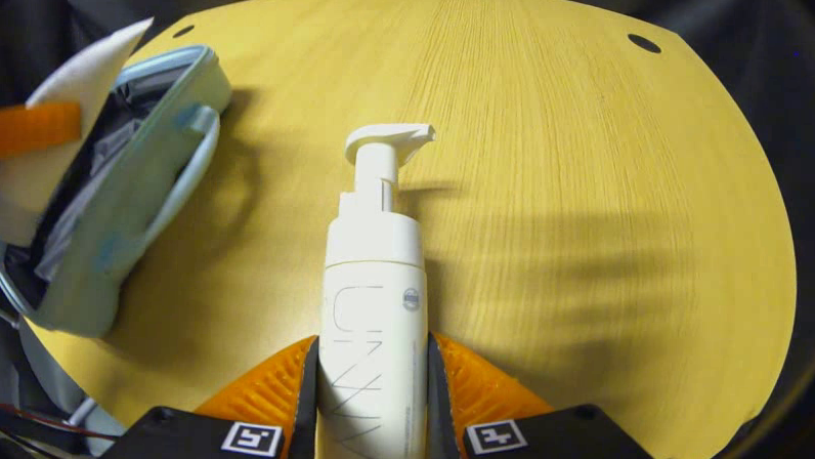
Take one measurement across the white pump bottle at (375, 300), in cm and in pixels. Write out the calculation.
Real size ≈ 4.2 cm
Endpoints: (321, 299), (426, 301)
Apparent size = sqrt((426 - 321)^2 + (301 - 299)^2) = 105 px
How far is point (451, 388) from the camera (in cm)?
9.4
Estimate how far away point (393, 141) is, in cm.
16.7
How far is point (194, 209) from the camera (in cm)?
26.0
